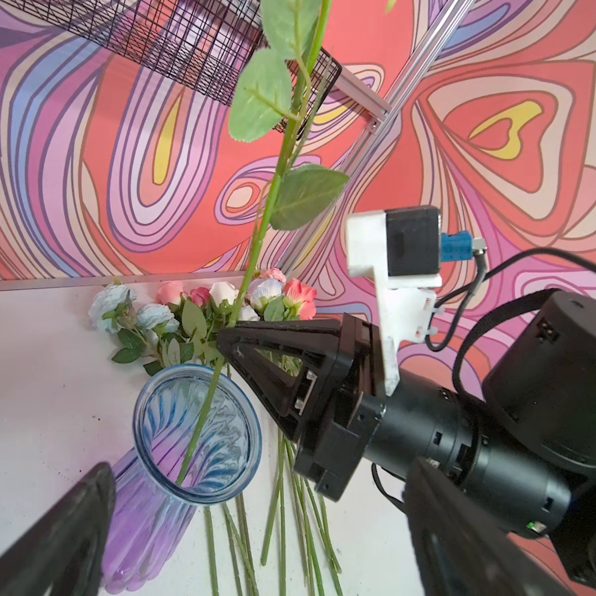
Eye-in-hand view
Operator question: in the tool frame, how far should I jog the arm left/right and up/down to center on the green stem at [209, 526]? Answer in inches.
Left: 2.2 inches, down: 13.1 inches.
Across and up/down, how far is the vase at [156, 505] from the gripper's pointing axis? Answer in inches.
Left: 3.0 inches, down: 6.6 inches.
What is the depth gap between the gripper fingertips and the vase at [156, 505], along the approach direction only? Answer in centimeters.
Approx. 10.2 centimeters.
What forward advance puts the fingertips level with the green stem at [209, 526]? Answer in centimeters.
Approx. 18.3 centimeters.
